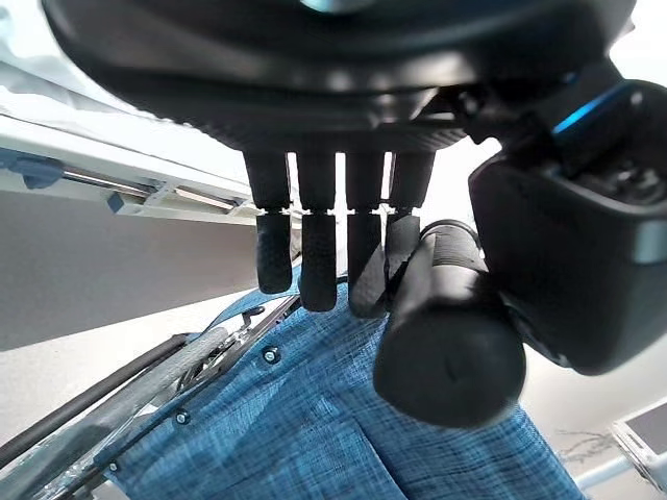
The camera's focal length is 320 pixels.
Of the two, pixel (460, 406) and pixel (386, 17), the farther is pixel (460, 406).
The distance between the lens and pixel (426, 105) is 6.7 cm.
Seen from the camera, pixel (465, 417) lies further off than pixel (204, 55) by about 2.1 cm.
Along the camera's viewing axis, pixel (441, 104) is 6.7 cm out.
Looking through the camera, pixel (73, 160) is about 28.5 cm away.
The 3D distance between pixel (460, 406) and pixel (386, 17) comes to 7.3 cm.
